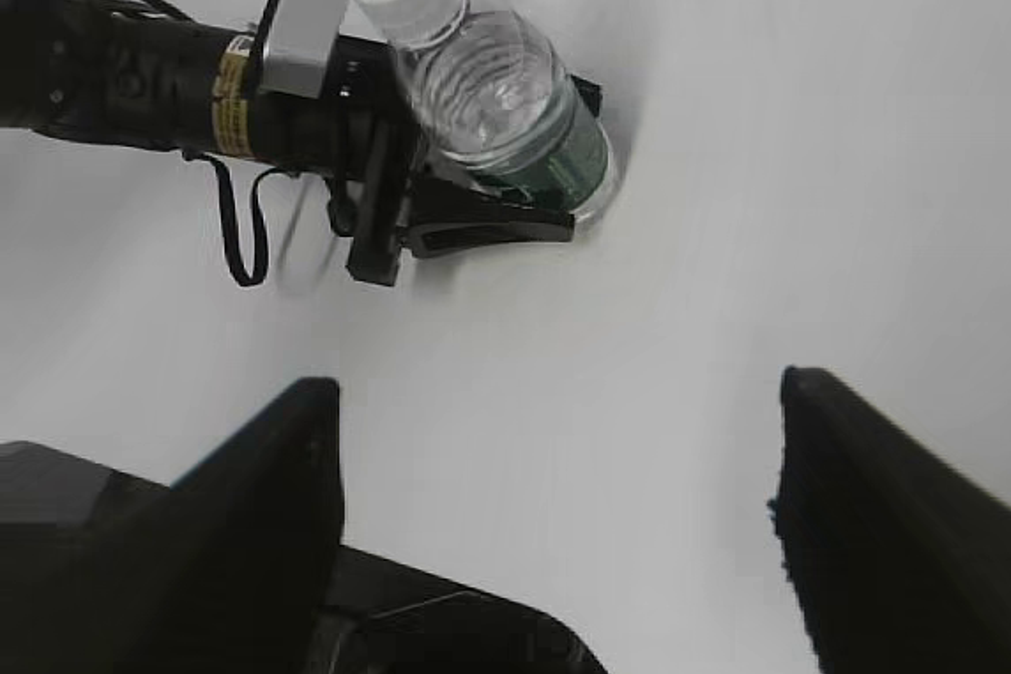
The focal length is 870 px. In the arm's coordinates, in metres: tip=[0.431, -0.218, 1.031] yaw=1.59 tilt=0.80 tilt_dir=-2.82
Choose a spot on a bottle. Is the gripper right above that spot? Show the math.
Bottle: at (504, 110)
Where the gripper would land: (735, 514)
Gap right in the picture ~ -0.062 m
Gap up in the picture ~ 0.137 m
Picture right, in the arm's axes = (cos(yaw), sin(yaw)) = (cos(1.59), sin(1.59)) = (-0.019, 1.000)
Picture up, in the arm's axes = (-sin(yaw), cos(yaw)) = (-1.000, -0.019)
Move = gap right * picture right + gap up * picture up = -0.062 * (-0.019, 1.000) + 0.137 * (-1.000, -0.019) = (-0.136, -0.065) m
Goal = tip + move = (0.431, -0.218) + (-0.136, -0.065) = (0.295, -0.283) m
Distance to move = sqrt((-0.136)**2 + (-0.065)**2) = 0.151 m
Lined up (within 0.02 m)? 0.151 >= 0.02, so no
